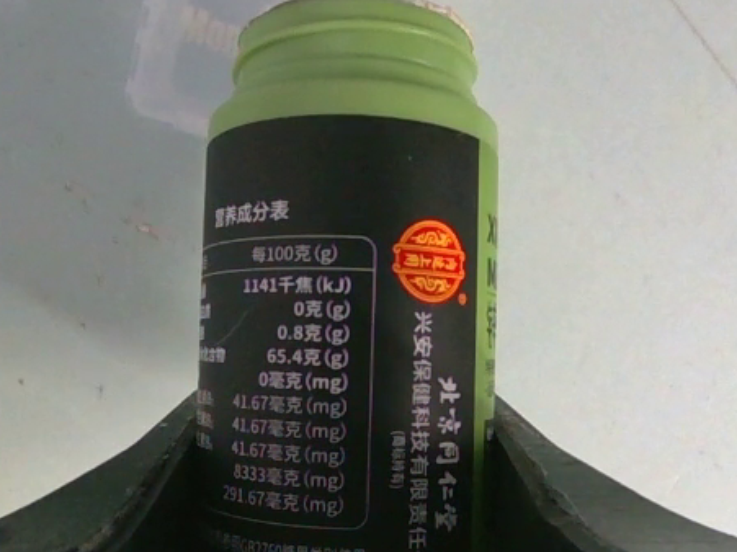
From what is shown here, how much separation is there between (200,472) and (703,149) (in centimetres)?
14.9

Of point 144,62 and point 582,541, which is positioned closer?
point 582,541

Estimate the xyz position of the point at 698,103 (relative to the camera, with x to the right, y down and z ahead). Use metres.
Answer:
(0.083, -0.043, 0.181)

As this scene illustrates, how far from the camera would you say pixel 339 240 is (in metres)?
0.098

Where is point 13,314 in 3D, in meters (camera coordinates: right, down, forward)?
(-0.088, 0.010, 0.173)

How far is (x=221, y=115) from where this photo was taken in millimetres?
110

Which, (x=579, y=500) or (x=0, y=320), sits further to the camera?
(x=0, y=320)

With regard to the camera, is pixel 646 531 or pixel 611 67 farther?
pixel 611 67

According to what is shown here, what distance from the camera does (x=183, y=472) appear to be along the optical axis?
103mm

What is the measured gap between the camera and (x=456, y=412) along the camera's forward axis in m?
0.101

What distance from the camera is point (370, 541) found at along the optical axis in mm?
93

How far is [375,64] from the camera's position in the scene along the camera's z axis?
0.337 feet

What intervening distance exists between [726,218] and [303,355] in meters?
0.139

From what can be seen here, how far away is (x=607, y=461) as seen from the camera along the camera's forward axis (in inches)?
7.60

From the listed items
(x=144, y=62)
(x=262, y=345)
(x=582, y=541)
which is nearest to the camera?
(x=582, y=541)

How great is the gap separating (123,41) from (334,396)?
114 mm

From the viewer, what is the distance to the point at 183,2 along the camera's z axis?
0.546ft

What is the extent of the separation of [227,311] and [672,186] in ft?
0.428

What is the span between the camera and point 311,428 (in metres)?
0.095

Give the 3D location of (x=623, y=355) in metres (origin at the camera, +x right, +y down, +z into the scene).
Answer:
(0.069, 0.022, 0.189)

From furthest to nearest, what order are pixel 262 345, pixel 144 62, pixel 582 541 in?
pixel 144 62 > pixel 262 345 > pixel 582 541

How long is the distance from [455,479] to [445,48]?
0.065m

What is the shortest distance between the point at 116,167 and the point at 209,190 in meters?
0.071
